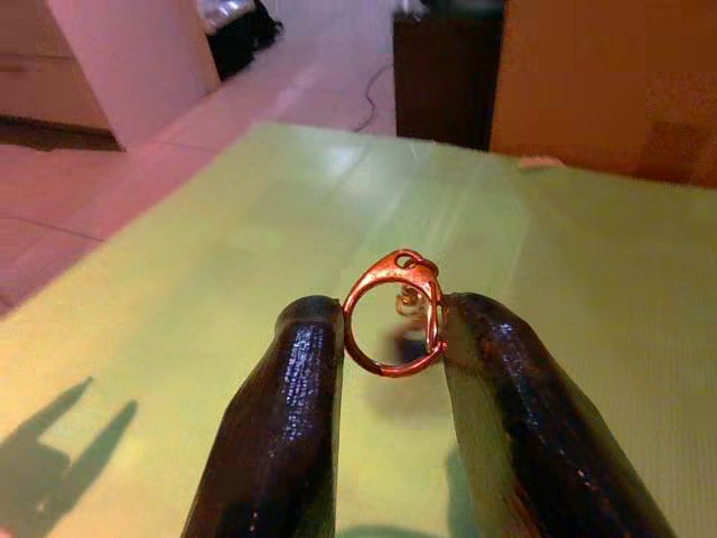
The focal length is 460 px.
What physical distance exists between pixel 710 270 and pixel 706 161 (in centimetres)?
12.6

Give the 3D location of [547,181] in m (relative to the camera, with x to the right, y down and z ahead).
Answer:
(0.178, -0.078, 0.425)

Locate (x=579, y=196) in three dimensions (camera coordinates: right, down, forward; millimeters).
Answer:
(198, -60, 403)

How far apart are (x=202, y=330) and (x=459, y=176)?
0.275 meters

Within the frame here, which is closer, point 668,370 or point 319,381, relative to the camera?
point 319,381

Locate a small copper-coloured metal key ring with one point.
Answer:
(392, 312)

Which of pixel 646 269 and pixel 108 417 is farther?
pixel 646 269

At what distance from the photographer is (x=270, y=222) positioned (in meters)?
0.415

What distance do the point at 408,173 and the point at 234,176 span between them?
18.3 centimetres

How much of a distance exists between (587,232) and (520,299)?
99mm

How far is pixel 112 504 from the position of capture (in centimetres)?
24.3

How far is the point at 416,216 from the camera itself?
15.83 inches

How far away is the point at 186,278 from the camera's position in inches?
14.57

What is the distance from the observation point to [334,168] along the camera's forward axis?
1.552 ft

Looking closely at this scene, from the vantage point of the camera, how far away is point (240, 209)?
17.19 inches

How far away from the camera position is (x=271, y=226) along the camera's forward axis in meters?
0.411

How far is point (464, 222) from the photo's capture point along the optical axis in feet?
1.284

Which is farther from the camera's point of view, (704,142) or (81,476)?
(704,142)
